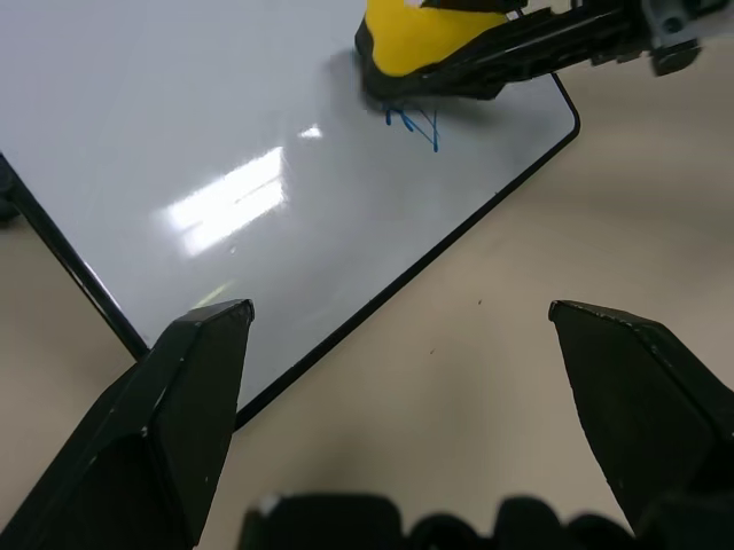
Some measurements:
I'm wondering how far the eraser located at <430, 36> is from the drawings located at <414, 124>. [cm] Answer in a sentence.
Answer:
Taking depth into account, the drawings located at <414, 124> and the eraser located at <430, 36> are 4.1 cm apart.
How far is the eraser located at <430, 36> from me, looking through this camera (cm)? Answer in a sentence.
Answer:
The eraser located at <430, 36> appears at a camera distance of 18.5 cm.
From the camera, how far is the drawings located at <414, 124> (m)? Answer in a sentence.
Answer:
The estimated depth of the drawings located at <414, 124> from the camera is 0.216 m.
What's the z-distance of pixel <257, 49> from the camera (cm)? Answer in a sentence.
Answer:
Measured from the camera, pixel <257, 49> is 18.3 cm away.
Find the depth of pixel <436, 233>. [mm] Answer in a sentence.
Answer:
The camera is separated from pixel <436, 233> by 210 mm.
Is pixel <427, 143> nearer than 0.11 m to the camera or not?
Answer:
nope
